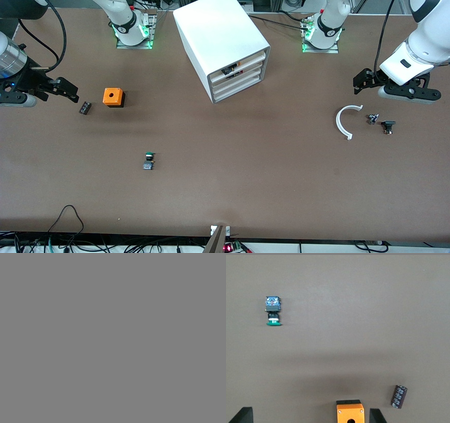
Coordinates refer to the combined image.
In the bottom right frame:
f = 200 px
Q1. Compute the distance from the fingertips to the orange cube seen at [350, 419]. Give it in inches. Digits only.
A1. 16.6

